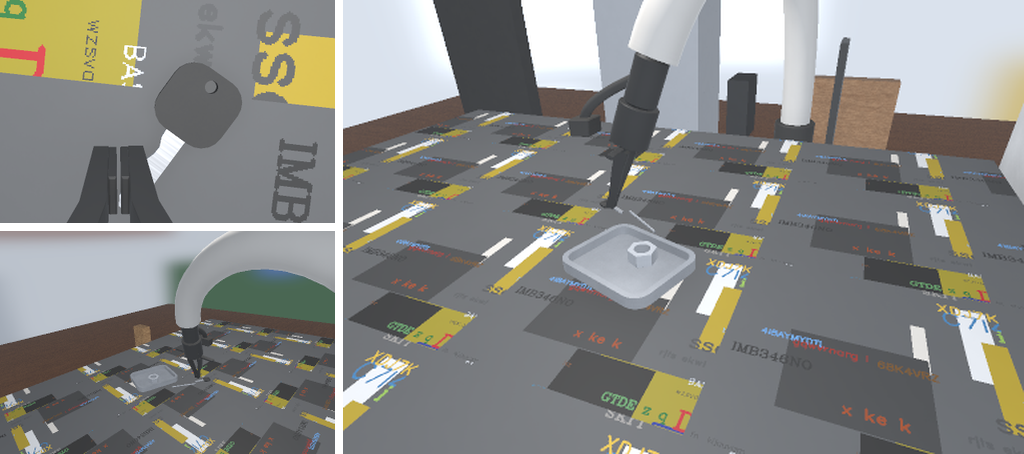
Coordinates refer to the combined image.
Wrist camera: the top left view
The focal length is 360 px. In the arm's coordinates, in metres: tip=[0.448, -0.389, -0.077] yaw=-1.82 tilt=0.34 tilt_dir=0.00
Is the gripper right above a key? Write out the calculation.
Key: at (192, 113)
Going straight down, the gripper lands at: (121, 153)
Offset right in the image ~ 0.023 m
Offset up in the image ~ 0.013 m
Image right, in the arm's axes = (cos(yaw), sin(yaw)) = (cos(-1.82), sin(-1.82)) = (-0.247, -0.969)
Image up, in the arm's axes = (-sin(yaw), cos(yaw)) = (0.969, -0.247)
Move = offset right * image right + offset up * image up = 0.023 * (-0.247, -0.969) + 0.013 * (0.969, -0.247) = (0.007, -0.025) m
Goal = tip + move = (0.448, -0.389) + (0.007, -0.025) = (0.455, -0.414) m
Distance to move = sqrt(0.007**2 + (-0.025)**2) = 0.026 m
Lined up (within 0.02 m)? 0.026 >= 0.02, so no
